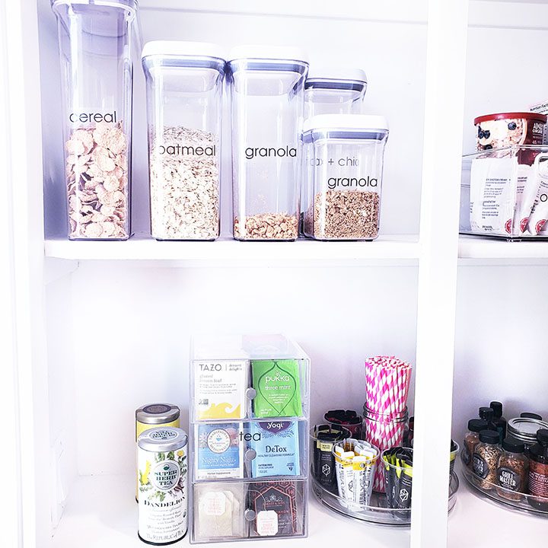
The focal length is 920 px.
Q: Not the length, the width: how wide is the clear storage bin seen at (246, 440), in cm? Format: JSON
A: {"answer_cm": 15.2}
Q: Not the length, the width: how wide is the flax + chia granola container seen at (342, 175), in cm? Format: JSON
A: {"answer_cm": 9.8}
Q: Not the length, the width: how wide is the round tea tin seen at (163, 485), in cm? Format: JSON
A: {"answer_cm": 6.3}
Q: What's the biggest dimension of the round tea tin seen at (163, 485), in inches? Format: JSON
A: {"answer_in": 5.9}
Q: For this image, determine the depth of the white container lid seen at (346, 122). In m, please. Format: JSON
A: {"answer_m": 1.157}
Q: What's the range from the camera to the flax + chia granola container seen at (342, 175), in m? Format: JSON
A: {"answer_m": 1.174}
